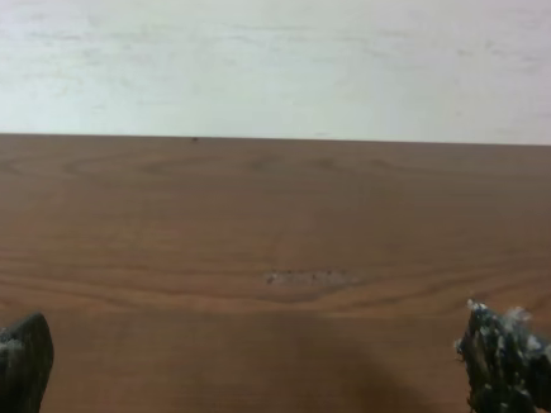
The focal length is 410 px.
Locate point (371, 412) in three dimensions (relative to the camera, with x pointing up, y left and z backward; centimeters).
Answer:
(-13.1, -6.1, -26.4)

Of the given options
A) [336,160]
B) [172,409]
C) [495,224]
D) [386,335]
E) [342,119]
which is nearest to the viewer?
[172,409]

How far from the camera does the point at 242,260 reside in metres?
0.383

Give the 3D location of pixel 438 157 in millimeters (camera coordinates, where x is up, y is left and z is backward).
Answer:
(69, -230, -598)

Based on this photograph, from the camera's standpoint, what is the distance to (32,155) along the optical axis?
0.546 m

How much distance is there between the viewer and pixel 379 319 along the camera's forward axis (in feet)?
1.085

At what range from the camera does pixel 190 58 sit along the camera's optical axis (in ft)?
1.841

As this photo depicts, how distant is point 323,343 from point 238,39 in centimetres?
41.6

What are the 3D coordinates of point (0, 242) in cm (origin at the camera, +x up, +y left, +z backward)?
(-3.5, 26.9, -38.3)

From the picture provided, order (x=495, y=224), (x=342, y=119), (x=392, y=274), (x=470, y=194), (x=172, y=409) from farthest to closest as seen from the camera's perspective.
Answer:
(x=342, y=119), (x=470, y=194), (x=495, y=224), (x=392, y=274), (x=172, y=409)

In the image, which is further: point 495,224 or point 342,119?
point 342,119

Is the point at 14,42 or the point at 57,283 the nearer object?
the point at 57,283

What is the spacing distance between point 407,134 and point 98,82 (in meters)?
0.460

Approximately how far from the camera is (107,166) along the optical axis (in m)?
0.528

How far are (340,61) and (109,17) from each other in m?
0.315

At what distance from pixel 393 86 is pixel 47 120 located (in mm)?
511

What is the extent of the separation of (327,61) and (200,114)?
19.5 centimetres

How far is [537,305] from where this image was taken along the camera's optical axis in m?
0.355

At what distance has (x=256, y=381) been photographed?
0.276m

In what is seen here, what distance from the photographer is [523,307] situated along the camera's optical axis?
0.354 meters

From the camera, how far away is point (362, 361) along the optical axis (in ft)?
0.973

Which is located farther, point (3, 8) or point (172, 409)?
point (3, 8)

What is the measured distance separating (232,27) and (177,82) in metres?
0.108
